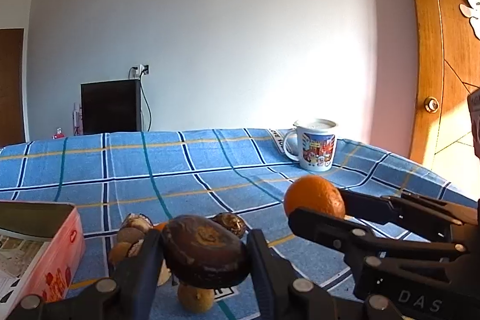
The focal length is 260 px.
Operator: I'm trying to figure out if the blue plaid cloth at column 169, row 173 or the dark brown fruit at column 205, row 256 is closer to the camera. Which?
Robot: the dark brown fruit
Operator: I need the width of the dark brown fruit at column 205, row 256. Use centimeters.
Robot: 3.5 centimeters
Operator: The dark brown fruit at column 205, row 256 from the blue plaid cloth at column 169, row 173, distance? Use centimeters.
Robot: 35.9 centimeters
